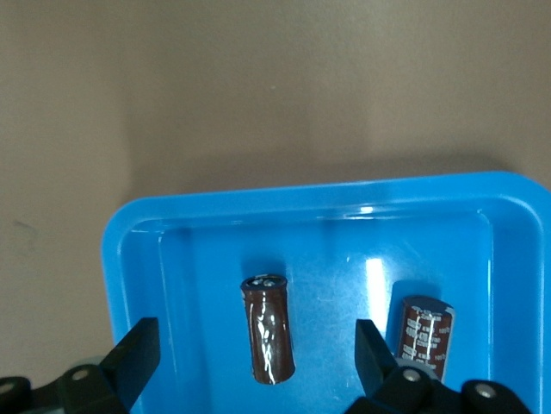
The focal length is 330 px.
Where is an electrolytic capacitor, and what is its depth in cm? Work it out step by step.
Location: (269, 328)
Endpoints: (262, 274), (273, 384)
Span in the image = √((273 − 262)² + (384 − 274)²) = 111 px
Real span ≈ 6.7 cm
Distance = focal length × real span ÷ span in the image = 330 × 6.7 ÷ 111 = 19.9 cm
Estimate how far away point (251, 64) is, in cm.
20.9
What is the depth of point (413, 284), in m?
0.21
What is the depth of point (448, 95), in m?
0.20
